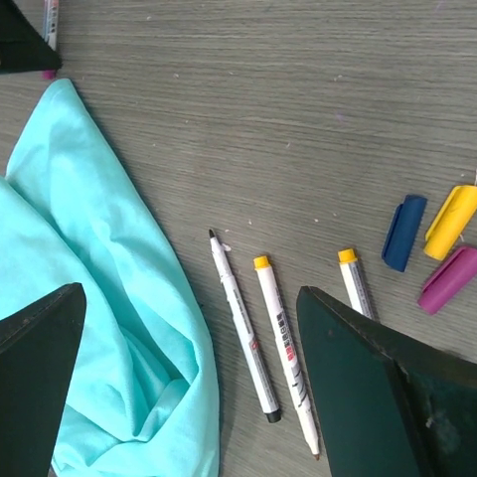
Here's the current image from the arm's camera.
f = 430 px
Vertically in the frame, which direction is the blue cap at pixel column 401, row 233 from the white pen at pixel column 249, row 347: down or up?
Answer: up
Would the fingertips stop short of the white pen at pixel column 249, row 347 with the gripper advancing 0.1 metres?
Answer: no
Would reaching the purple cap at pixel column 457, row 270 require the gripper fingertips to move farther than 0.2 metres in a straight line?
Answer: no
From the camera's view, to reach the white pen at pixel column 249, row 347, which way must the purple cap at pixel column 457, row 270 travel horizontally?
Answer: left
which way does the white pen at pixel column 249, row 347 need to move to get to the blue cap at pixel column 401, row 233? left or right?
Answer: right
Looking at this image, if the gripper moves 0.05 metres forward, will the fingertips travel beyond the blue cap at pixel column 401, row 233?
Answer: no
